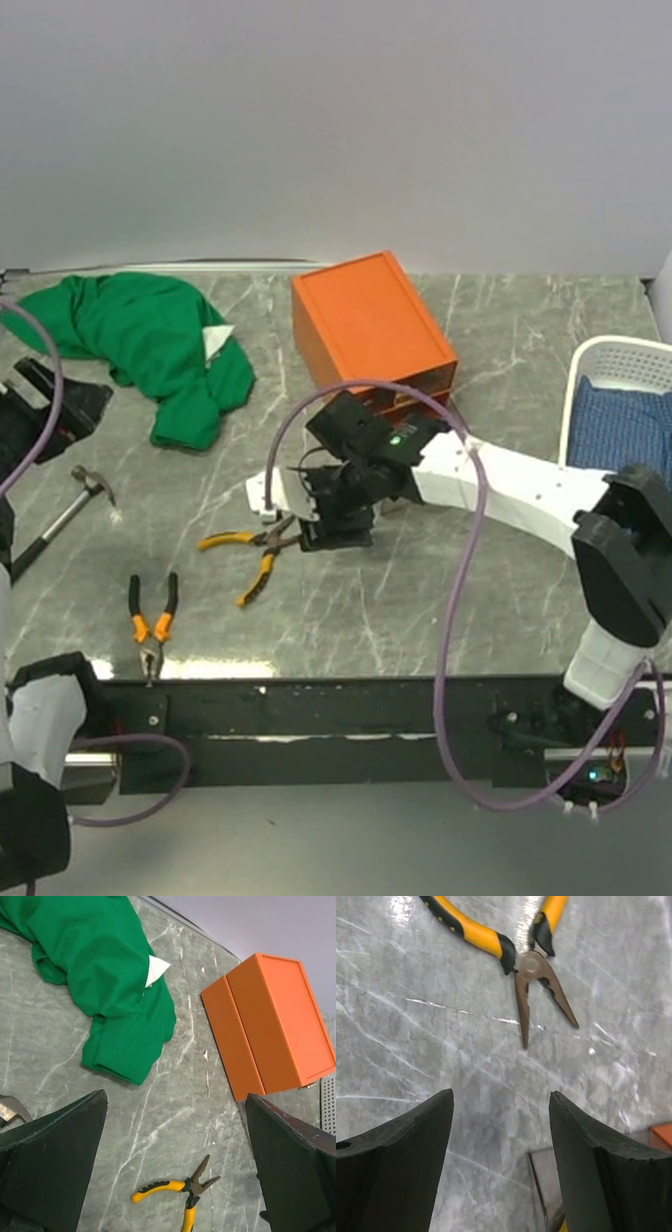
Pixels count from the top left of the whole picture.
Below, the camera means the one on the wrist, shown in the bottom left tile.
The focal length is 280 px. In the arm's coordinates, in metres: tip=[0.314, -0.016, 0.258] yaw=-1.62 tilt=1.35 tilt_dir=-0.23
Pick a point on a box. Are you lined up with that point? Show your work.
Box: at (271, 1021)
Going straight down, the gripper lands at: (60, 1142)
Gap right in the image ≈ 0.256 m
Gap up in the image ≈ 0.201 m
Image right, in the arm's axes = (cos(yaw), sin(yaw)) = (cos(-1.62), sin(-1.62)) = (-0.049, -0.999)
Image up, in the arm's axes = (-sin(yaw), cos(yaw)) = (0.999, -0.049)
Move = gap right × image right + gap up × image up = 0.256 × (-0.049, -0.999) + 0.201 × (0.999, -0.049) = (0.188, -0.266) m
Target = tip + move = (0.314, -0.016) + (0.188, -0.266) = (0.502, -0.282) m
Distance to move = √(0.188² + (-0.266)²) = 0.326 m
Lined up (within 0.02 m)? 0.326 ≥ 0.02, so no
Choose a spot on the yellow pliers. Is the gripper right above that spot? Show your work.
Yellow pliers: at (178, 1189)
Going straight down, the gripper lands at: (60, 1142)
Gap right in the image ≈ 0.170 m
Gap up in the image ≈ -0.052 m
Image right, in the arm's axes = (cos(yaw), sin(yaw)) = (cos(-1.62), sin(-1.62)) = (-0.049, -0.999)
Image up, in the arm's axes = (-sin(yaw), cos(yaw)) = (0.999, -0.049)
Move = gap right × image right + gap up × image up = 0.170 × (-0.049, -0.999) + (-0.052) × (0.999, -0.049) = (-0.060, -0.167) m
Target = tip + move = (0.314, -0.016) + (-0.060, -0.167) = (0.254, -0.183) m
Distance to move = √((-0.060)² + (-0.167)²) = 0.177 m
Lined up (within 0.02 m)? 0.177 ≥ 0.02, so no
